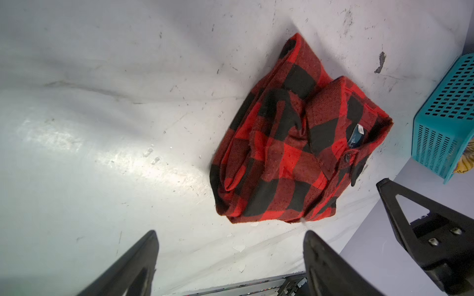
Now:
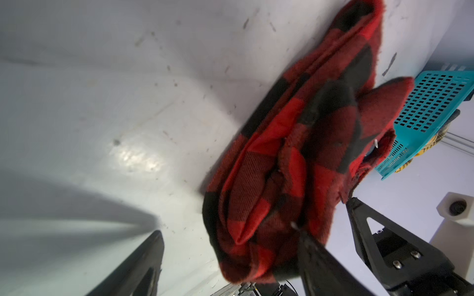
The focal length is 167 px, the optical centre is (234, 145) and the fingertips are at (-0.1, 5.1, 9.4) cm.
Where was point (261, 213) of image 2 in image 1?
[241, 173]
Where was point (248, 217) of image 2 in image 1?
[234, 175]
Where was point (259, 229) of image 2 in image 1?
[242, 186]
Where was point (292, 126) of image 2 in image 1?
[255, 118]
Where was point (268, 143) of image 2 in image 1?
[245, 131]
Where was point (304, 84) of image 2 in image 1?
[262, 94]
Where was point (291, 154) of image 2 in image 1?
[254, 134]
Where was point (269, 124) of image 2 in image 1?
[245, 120]
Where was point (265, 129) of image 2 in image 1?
[243, 124]
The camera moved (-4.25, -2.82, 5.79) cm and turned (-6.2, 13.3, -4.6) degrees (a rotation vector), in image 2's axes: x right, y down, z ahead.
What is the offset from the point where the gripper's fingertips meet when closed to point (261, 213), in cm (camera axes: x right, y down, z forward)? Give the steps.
In image 1: (241, 173)
Lens distortion: small
Corrected for the turn = (241, 173) rotated by (6.2, -13.3, 4.6) degrees = (200, 154)
Shift in x = 200 - 261 = -61 px
Pixels from centre = 200 - 234 = -34 px
Depth = (focal length * move right - pixels from centre * move ahead) / shift = (167 * (-4.25) - (-34) * 5.79) / (-61) = (-709.75 - (-196.86)) / (-61) = -512.89 / (-61) = 8.4 cm
Right of the camera ~ 1.4 cm
Down from the camera ~ 3.2 cm
Offset = (right, down, depth) - fingertips = (1.4, 3.2, 8.4) - (-0.1, 5.1, 9.4) = (1.5, -1.9, -1.0) cm
Between the fingers? no
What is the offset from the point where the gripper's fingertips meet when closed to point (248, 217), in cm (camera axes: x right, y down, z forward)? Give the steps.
In image 1: (234, 175)
Lens distortion: small
Corrected for the turn = (234, 175) rotated by (6.2, -13.3, 4.6) degrees = (193, 155)
Shift in y = 155 - 217 = -62 px
Pixels from centre = 155 - 145 = 10 px
Depth = (focal length * move down - pixels from centre * move ahead) / shift = (167 * (-2.82) - 10 * 5.79) / (-62) = (-470.94 - 57.9) / (-62) = -528.84 / (-62) = 8.5 cm
Right of the camera ~ 0.8 cm
Down from the camera ~ 3.4 cm
Offset = (right, down, depth) - fingertips = (0.8, 3.4, 8.5) - (-0.1, 5.1, 9.4) = (0.9, -1.7, -0.9) cm
Between the fingers? no
